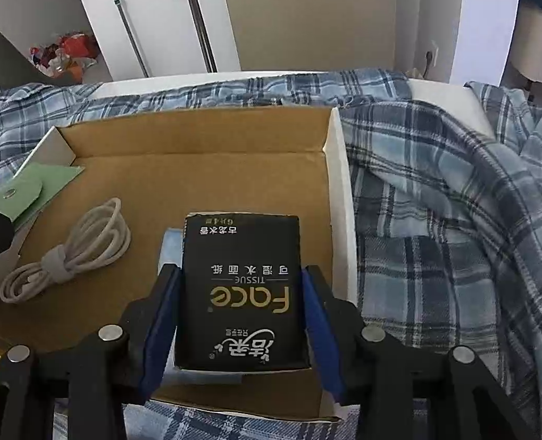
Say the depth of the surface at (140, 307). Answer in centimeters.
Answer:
8.9 cm
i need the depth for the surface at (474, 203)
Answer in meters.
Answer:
0.169 m
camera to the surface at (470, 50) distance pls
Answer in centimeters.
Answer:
85.2 cm
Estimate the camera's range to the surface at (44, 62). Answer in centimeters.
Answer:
196.4 cm
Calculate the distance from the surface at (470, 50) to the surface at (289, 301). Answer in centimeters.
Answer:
119.7 cm
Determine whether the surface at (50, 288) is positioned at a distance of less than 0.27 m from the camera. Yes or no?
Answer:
yes
